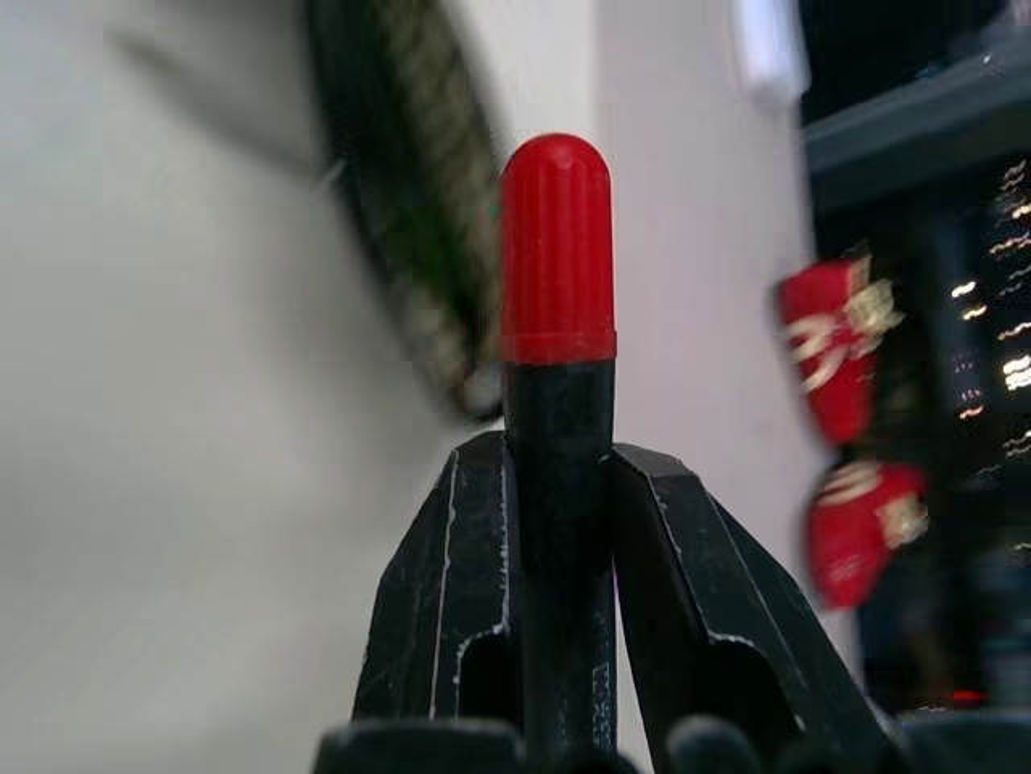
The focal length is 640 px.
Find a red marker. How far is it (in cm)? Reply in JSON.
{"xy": [558, 260], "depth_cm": 8.8}
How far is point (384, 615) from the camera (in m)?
0.064
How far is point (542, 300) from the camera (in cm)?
8.9
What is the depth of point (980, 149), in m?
0.954
